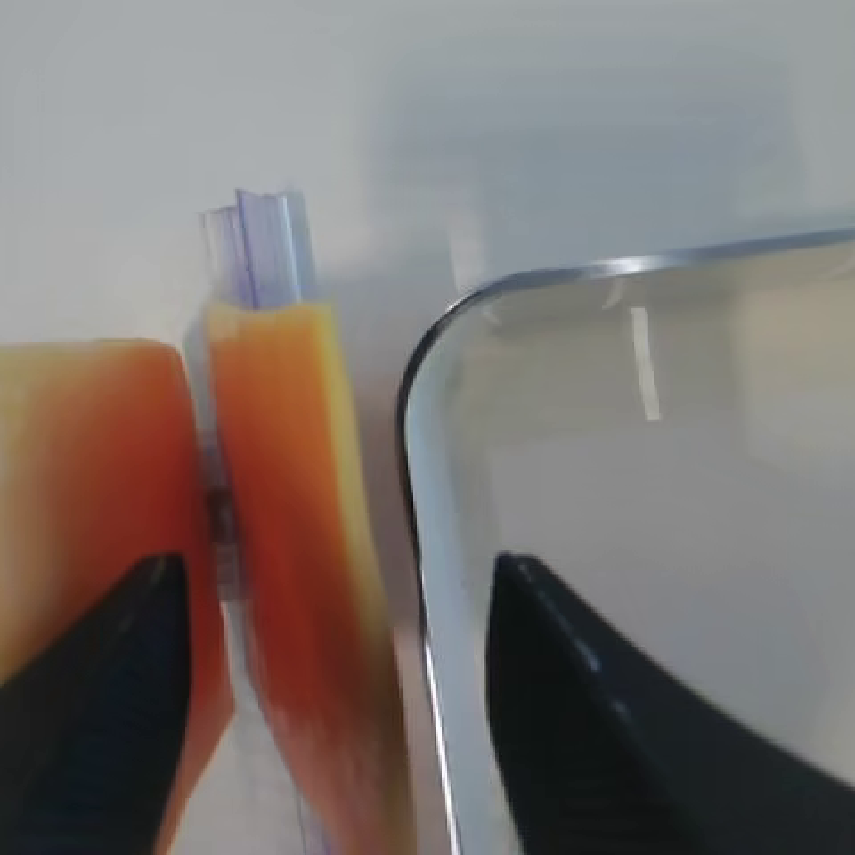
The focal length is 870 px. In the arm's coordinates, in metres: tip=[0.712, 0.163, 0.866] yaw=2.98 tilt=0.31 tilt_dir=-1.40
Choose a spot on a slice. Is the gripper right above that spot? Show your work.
Slice: pixel (72, 437)
Going straight down, the gripper lands at: (340, 590)
Offset right in the image ≈ -0.038 m
Offset up in the image ≈ 0.021 m
Image right, in the arm's axes = (cos(yaw), sin(yaw)) = (cos(2.98), sin(2.98)) = (-0.987, 0.161)
Image up, in the arm's axes = (-sin(yaw), cos(yaw)) = (-0.161, -0.987)
Move = offset right · image right + offset up · image up = -0.038 · (-0.987, 0.161) + 0.021 · (-0.161, -0.987) = (0.034, -0.027) m
New position = tip + move = (0.712, 0.163) + (0.034, -0.027) = (0.746, 0.136) m
Length of the move = √(0.034² + (-0.027)²) = 0.043 m
Lined up (within 0.02 m)? 0.043 ≥ 0.02, so no
